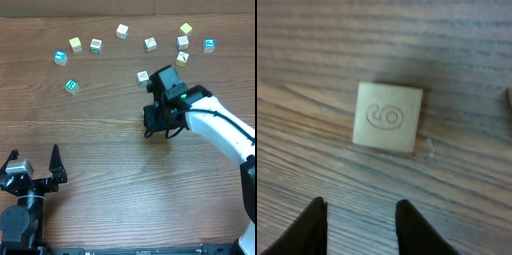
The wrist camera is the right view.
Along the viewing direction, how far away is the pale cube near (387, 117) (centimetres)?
11.0 centimetres
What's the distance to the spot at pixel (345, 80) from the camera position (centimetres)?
14.1 centimetres
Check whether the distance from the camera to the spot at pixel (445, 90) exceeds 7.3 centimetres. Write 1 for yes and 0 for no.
1
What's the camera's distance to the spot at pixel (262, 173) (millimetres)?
163 millimetres
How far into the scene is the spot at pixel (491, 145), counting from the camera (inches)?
5.2 inches
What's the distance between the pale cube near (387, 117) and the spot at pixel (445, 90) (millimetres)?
42 millimetres
